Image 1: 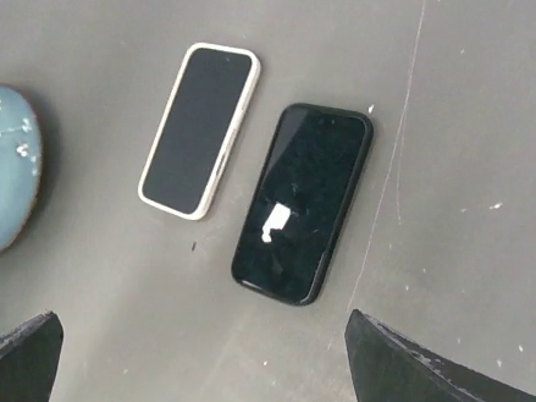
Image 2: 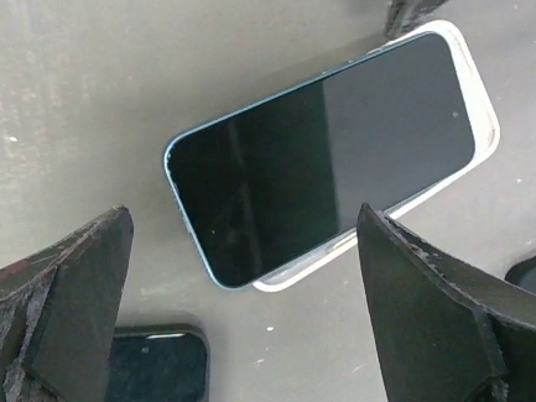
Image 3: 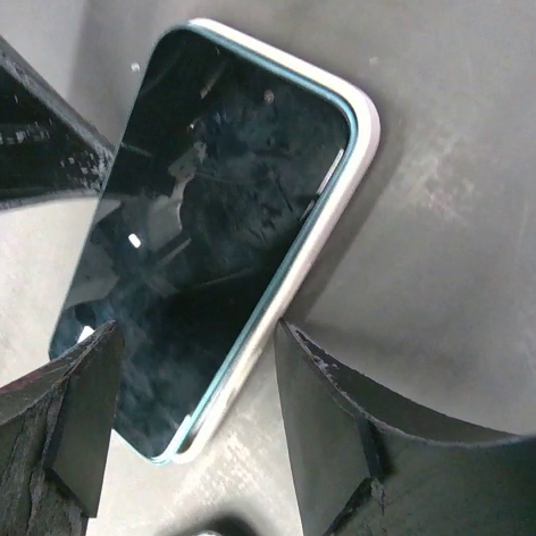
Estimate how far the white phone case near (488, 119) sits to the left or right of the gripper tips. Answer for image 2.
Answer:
Roughly 0.129 m right for the white phone case near (488, 119).
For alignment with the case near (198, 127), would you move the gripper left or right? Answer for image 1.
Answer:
I'd say left.
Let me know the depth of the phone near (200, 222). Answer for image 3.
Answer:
It's 0.141 m away.
